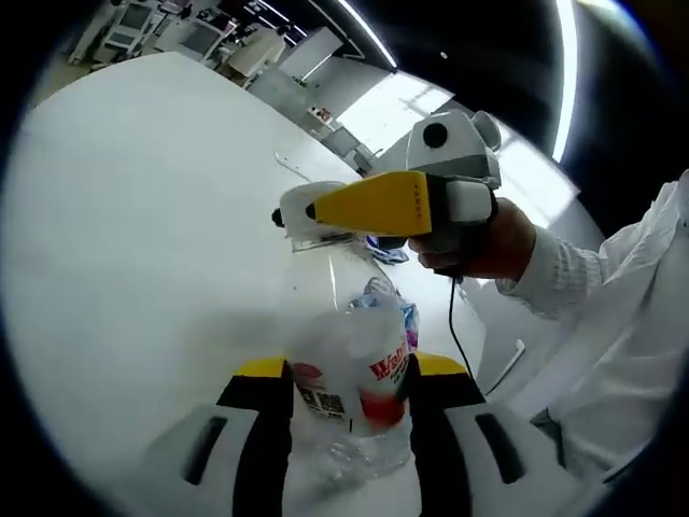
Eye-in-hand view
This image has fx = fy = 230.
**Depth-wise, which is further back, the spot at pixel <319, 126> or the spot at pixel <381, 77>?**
The spot at pixel <381, 77>.

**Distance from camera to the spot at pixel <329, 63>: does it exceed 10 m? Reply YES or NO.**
NO.

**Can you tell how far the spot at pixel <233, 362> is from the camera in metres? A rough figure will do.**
0.1 m.

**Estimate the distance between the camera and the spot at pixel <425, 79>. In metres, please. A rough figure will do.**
3.1 m.

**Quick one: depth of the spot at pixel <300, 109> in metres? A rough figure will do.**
1.4 m.

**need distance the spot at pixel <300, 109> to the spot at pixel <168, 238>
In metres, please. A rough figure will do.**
1.6 m.

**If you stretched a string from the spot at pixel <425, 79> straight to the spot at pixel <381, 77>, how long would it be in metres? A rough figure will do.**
1.2 m.

